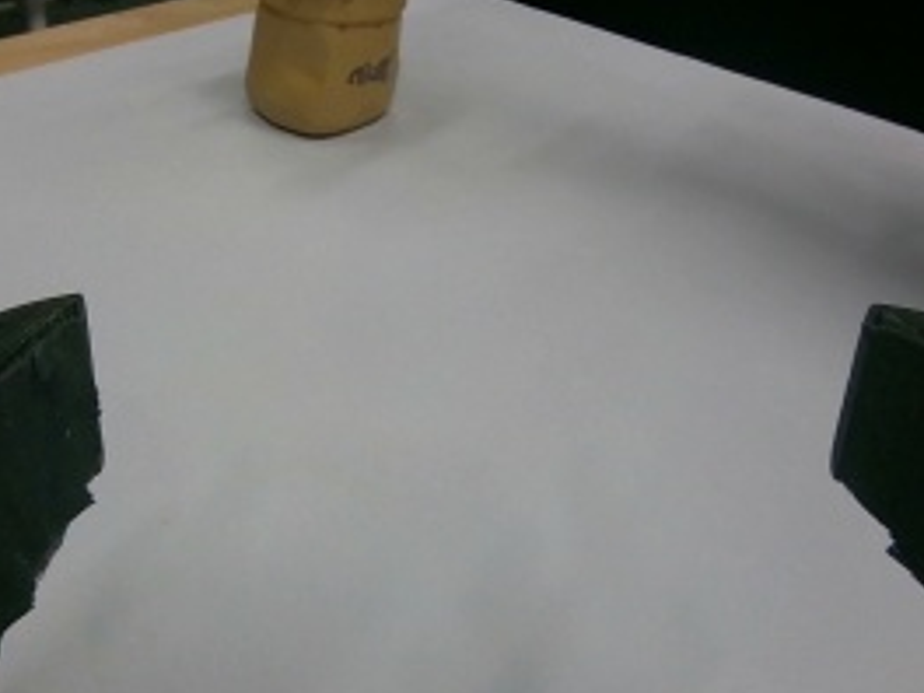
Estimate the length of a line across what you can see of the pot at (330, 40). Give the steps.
True size ≈ 7.4 cm
Edge pixels: (257, 15), (399, 33)
Size in pixels = √((399 − 257)² + (33 − 15)²) = 143 px
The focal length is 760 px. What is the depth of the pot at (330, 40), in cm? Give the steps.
Distance from the camera = focal length × true size / size in pixels = 760 × 7.4 / 143 = 39.3 cm
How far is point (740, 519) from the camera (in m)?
0.234
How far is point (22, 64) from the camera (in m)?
0.477
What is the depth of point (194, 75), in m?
0.448
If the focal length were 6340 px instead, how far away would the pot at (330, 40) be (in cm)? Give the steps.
Distance from the camera = focal length × true size / size in pixels = 6340 × 7.4 / 143 = 328.1 cm
